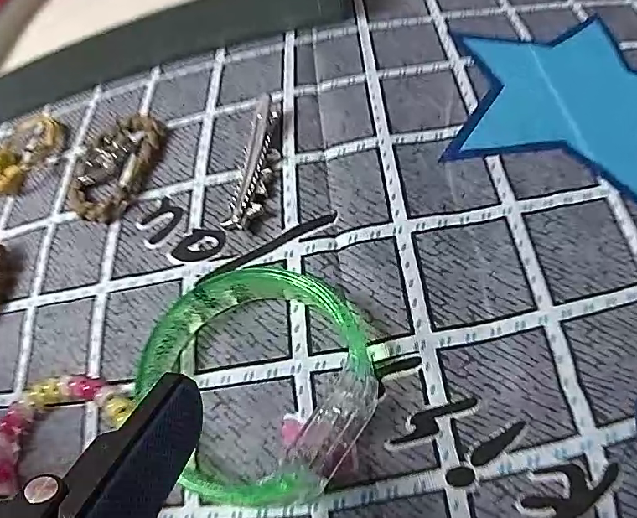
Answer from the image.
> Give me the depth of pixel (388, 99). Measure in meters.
~0.212 m
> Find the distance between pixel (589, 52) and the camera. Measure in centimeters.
~20.8 cm
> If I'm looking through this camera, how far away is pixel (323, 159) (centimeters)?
~20.2 cm
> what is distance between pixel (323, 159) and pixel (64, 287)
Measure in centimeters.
~12.1 cm
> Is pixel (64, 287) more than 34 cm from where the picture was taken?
no
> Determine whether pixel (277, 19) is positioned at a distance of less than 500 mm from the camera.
yes
